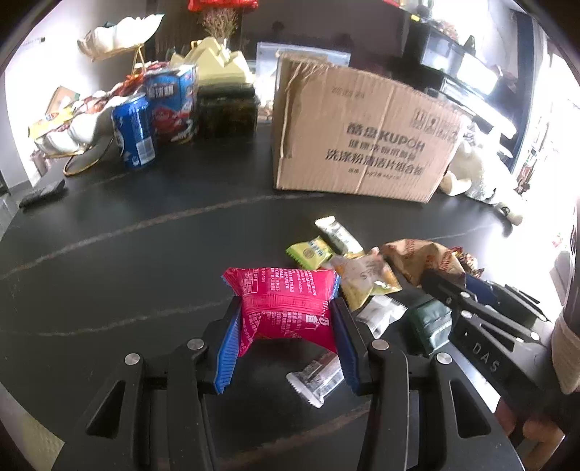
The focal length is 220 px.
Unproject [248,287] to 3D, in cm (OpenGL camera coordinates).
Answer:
(-2.0, -2.1, -11.2)

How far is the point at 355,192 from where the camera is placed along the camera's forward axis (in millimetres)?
266

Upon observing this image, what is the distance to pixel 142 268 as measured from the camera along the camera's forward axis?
17.8 centimetres

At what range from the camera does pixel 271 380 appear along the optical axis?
138 mm

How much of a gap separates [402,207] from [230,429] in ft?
1.037

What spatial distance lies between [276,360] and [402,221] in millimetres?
226

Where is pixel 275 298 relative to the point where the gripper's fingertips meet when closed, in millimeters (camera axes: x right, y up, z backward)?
(-5, 10, 25)

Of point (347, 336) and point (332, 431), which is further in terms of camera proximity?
point (332, 431)

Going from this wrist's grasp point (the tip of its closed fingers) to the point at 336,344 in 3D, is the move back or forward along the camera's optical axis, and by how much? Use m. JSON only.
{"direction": "back", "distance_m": 0.036}

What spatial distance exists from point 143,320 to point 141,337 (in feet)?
0.049

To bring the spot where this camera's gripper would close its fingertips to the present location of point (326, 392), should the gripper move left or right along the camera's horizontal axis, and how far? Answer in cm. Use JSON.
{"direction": "right", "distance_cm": 2.6}

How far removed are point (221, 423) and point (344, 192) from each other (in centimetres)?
26.9

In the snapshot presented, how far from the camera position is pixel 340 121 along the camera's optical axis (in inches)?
7.33

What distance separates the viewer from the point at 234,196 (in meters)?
0.251

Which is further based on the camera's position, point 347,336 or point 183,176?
point 183,176

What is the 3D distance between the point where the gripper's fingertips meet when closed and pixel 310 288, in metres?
0.025

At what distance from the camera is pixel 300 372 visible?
135 millimetres

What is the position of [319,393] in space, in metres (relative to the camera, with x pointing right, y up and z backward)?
(0.021, -0.096, -0.122)

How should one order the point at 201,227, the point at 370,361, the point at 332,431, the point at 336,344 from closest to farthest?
the point at 370,361 → the point at 336,344 → the point at 332,431 → the point at 201,227

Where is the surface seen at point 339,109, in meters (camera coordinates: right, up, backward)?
(0.049, 0.128, -0.176)

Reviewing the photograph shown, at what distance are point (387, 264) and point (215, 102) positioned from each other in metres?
0.351

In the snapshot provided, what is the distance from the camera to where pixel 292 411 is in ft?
0.408

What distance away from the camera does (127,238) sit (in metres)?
0.195

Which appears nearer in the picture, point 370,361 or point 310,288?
point 370,361

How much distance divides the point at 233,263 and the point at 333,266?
0.088 meters

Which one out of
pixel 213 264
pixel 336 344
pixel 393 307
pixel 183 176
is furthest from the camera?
pixel 183 176

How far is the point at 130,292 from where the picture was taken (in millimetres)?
161
